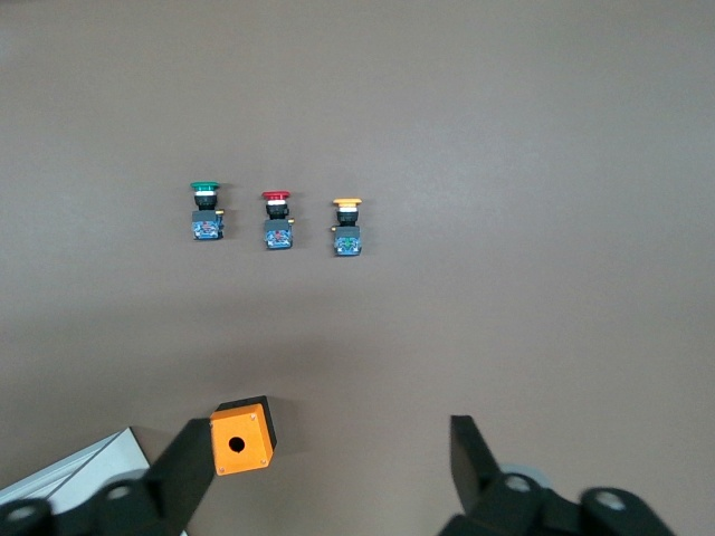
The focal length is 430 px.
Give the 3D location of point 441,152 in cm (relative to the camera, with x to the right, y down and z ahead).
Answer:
(11.5, -16.5, 60.5)

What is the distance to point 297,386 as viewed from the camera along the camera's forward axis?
0.638 m

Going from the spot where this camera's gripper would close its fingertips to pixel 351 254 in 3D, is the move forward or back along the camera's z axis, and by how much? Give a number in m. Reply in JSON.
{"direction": "forward", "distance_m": 0.426}

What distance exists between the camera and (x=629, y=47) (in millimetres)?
590

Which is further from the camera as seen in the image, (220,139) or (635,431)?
(635,431)

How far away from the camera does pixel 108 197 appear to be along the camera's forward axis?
61.1 cm

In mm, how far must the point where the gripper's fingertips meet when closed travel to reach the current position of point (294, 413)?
510

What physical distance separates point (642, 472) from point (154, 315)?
76.7 cm

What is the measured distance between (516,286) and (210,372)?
1.523 feet

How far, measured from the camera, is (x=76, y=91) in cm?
59.7

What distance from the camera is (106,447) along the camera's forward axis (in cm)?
57.8

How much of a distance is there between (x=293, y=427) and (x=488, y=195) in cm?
44.2

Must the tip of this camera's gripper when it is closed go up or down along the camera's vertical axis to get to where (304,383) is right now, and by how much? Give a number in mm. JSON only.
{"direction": "down", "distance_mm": 108}

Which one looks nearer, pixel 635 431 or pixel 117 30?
pixel 117 30

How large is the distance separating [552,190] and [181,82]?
1.776ft

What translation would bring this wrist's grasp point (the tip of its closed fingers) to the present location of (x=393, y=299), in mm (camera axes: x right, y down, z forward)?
(60, -16, 463)

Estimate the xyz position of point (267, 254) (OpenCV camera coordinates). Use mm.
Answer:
(-133, -23, 620)

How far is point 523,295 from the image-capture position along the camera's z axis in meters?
0.625

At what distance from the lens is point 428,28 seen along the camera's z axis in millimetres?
588

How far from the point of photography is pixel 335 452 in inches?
25.51

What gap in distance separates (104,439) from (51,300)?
21.8 centimetres

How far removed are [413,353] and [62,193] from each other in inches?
21.82

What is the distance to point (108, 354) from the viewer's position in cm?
63.2

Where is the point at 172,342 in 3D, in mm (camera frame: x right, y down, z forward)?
(-275, 106, 631)
